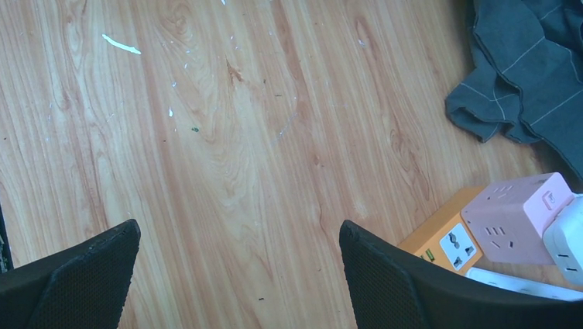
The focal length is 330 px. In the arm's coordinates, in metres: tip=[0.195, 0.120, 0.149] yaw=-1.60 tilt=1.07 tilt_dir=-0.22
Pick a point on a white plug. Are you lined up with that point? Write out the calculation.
White plug: at (563, 234)
Spot straight below the gripper: (192, 234)
Gap right in the image ≈ 0.264 m
Gap up in the image ≈ -0.001 m
Image right, in the arm's axes = (cos(yaw), sin(yaw)) = (cos(-1.60), sin(-1.60)) = (-0.029, -1.000)
Image up, in the arm's axes = (-sin(yaw), cos(yaw)) = (1.000, -0.029)
Move = gap right × image right + gap up × image up = 0.264 × (-0.029, -1.000) + (-0.001) × (1.000, -0.029) = (-0.009, -0.264) m
Target = tip + move = (0.195, 0.120) + (-0.009, -0.264) = (0.186, -0.144) m
Distance to move = √((-0.009)² + (-0.264)²) = 0.264 m
Lined up (within 0.02 m)? 0.264 ≥ 0.02, so no
